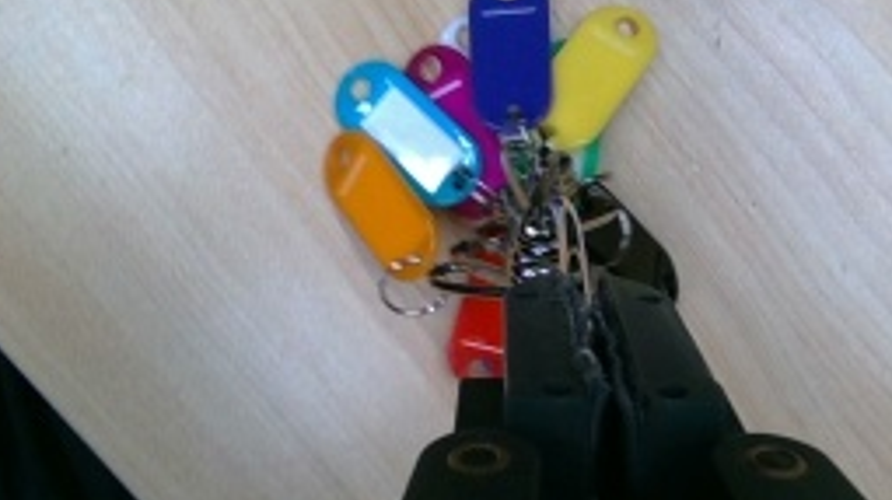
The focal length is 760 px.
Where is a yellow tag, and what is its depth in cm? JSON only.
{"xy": [606, 57], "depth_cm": 20.3}
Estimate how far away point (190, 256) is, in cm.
21.5
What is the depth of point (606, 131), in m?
0.213
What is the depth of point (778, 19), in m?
0.210
